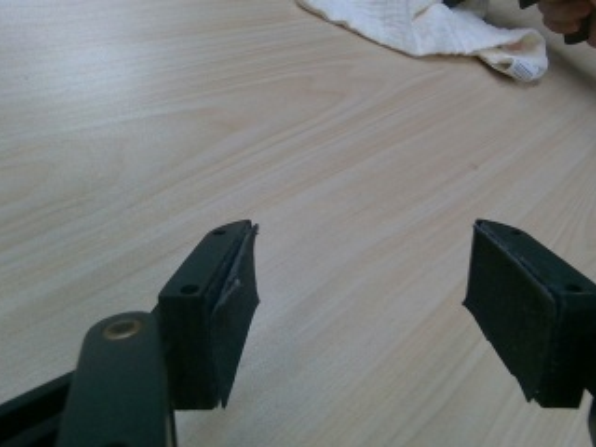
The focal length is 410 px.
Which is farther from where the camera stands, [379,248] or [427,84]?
[427,84]

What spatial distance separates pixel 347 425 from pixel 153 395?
0.351 ft

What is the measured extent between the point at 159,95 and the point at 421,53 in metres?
0.209

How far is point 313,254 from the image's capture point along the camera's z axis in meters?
0.181

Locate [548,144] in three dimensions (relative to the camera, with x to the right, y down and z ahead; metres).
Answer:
(0.187, -0.059, 0.289)

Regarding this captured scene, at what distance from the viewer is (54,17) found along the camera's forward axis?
0.229 meters

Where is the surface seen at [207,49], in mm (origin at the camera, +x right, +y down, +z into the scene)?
(-54, -105, 247)

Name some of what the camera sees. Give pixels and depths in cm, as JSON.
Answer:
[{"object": "cloth", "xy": [423, 27], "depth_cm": 32.4}]

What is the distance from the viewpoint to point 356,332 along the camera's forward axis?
0.164 m

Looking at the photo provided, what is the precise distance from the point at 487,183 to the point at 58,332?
0.753 feet

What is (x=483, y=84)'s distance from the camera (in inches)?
12.40

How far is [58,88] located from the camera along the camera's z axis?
19.9 cm

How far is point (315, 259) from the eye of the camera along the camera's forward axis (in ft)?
0.589

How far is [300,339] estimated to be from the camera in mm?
157

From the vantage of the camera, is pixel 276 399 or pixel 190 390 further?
pixel 276 399

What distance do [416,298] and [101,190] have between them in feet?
0.471

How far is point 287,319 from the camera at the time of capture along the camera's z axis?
0.161 metres
